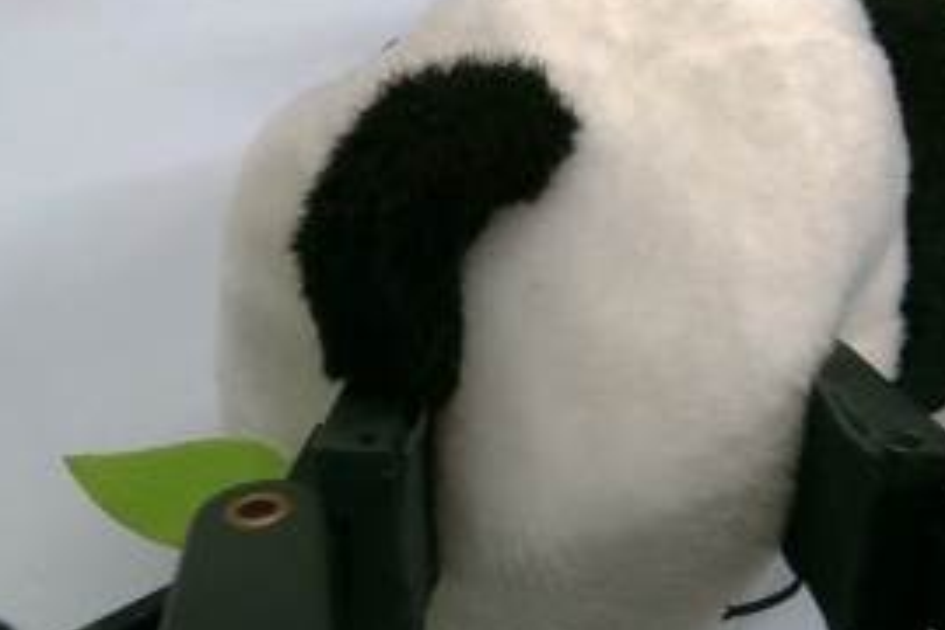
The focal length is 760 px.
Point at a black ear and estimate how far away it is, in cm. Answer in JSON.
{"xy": [425, 218], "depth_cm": 8.4}
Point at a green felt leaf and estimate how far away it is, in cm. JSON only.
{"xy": [169, 481], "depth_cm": 12.2}
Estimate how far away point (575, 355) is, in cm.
10.1
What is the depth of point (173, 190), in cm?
22.2
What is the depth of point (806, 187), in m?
0.100
